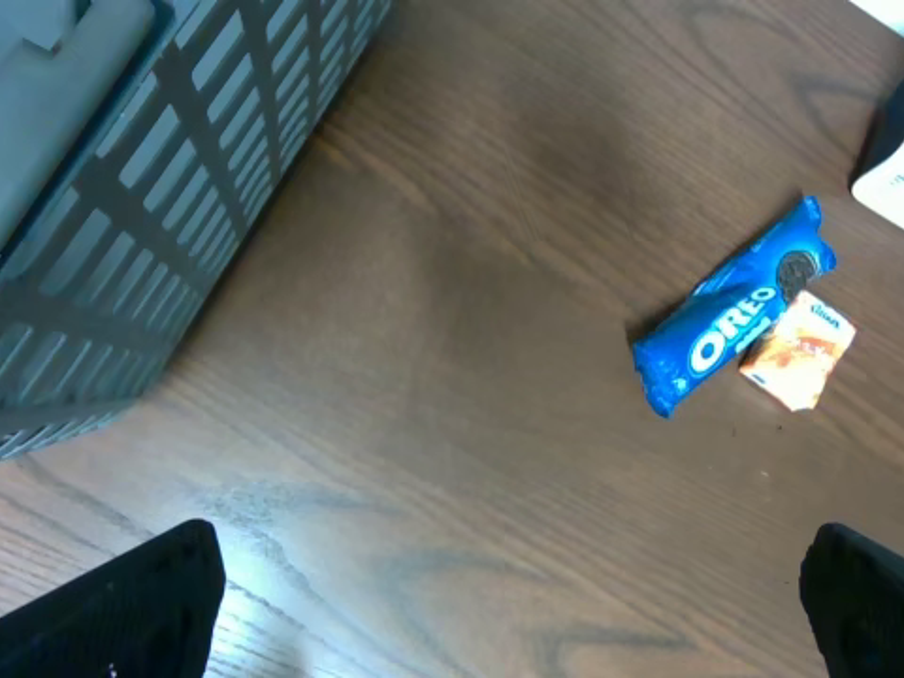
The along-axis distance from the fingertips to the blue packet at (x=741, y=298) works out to 314 mm.
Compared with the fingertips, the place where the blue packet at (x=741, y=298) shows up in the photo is higher.
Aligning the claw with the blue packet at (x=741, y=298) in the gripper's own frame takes 157 mm to the right and 84 mm down.
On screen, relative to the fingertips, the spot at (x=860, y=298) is higher.
